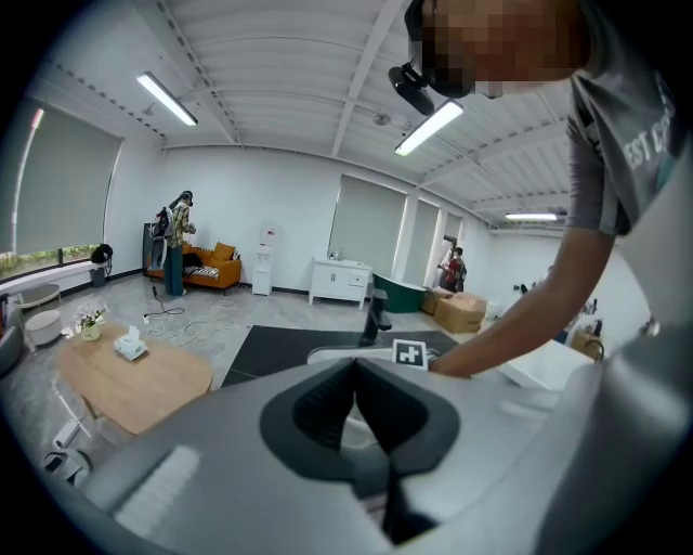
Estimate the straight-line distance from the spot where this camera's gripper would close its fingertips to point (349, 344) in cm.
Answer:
44.0

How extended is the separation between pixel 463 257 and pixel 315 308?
4090 millimetres

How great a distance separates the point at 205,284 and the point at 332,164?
3198 mm

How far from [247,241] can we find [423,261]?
401.1 centimetres

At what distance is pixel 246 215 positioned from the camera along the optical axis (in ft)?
8.707

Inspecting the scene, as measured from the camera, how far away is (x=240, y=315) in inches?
74.54

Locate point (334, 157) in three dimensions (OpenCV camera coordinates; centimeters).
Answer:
(-33.6, -223.9, 262.7)

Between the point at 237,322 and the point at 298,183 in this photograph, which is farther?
the point at 298,183

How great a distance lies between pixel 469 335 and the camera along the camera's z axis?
99.34 inches

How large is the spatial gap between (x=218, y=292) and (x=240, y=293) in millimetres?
403

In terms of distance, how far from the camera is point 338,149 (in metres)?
2.375

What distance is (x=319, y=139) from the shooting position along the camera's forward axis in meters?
2.359

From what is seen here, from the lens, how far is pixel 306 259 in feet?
10.346

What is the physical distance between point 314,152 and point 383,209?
183.7 centimetres

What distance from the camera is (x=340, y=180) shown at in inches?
117.72

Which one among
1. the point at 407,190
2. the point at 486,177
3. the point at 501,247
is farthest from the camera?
the point at 501,247

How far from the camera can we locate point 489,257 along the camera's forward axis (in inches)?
165.77

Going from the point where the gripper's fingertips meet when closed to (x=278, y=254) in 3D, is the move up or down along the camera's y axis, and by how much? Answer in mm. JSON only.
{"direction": "up", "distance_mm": 516}

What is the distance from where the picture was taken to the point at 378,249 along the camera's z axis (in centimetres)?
360.1

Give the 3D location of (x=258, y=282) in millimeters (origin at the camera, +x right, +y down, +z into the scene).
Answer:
(-1680, 76, 2691)

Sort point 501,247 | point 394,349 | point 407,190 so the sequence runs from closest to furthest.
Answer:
1. point 394,349
2. point 407,190
3. point 501,247

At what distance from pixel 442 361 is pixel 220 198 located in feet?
12.569

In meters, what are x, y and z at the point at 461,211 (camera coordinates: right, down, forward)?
(2.968, -1.796, 3.769)

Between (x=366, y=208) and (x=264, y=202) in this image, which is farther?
(x=366, y=208)

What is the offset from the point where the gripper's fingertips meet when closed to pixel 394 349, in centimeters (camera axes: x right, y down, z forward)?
(7.6, 8.7, 19.2)

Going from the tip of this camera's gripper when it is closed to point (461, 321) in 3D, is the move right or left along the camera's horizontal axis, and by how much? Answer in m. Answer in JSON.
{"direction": "right", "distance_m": 1.942}

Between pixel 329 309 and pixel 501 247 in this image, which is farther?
pixel 501 247
